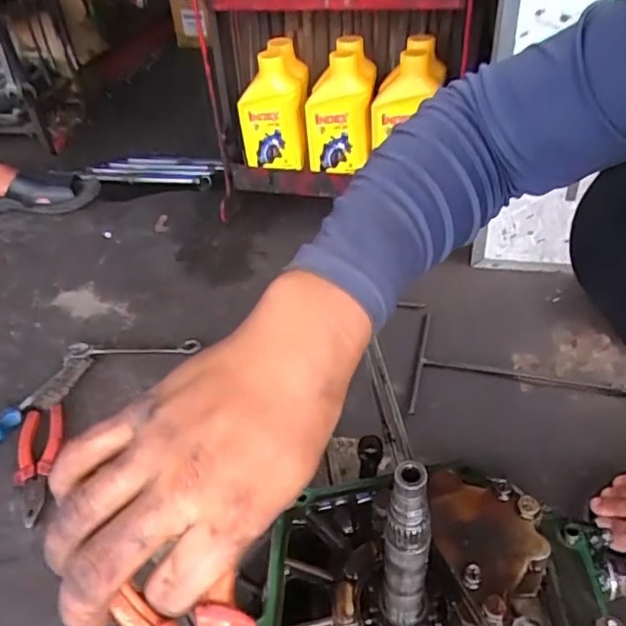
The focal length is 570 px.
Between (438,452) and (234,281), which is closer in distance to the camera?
(438,452)

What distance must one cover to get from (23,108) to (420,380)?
1414 millimetres

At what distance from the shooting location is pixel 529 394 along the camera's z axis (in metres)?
0.740

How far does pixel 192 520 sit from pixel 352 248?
147 millimetres

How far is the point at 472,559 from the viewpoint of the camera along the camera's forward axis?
262mm

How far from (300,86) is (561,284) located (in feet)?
1.758

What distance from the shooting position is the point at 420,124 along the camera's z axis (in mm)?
363

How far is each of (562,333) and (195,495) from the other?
2.366 feet

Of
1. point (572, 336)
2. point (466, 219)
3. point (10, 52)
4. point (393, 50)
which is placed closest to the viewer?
point (466, 219)

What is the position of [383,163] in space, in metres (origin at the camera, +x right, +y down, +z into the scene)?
(0.042, -0.090, 0.343)

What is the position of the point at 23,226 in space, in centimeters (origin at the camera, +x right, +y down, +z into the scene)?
(-56.1, -16.7, 110.7)

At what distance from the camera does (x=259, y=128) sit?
3.171 ft

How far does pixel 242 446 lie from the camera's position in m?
0.234

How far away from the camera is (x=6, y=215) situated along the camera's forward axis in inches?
44.67

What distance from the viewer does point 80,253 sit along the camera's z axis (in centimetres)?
106.1

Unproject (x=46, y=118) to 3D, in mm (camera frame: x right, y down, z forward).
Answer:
(-812, -593, 1744)

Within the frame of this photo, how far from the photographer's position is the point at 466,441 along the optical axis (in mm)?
690

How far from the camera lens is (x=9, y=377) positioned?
0.851 metres

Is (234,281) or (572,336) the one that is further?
(234,281)

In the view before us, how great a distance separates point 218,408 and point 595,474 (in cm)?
54.5

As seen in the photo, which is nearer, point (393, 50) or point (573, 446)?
point (573, 446)

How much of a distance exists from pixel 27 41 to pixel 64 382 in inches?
51.81

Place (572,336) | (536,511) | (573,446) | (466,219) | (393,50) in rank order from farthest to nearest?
(393,50) → (572,336) → (573,446) → (466,219) → (536,511)
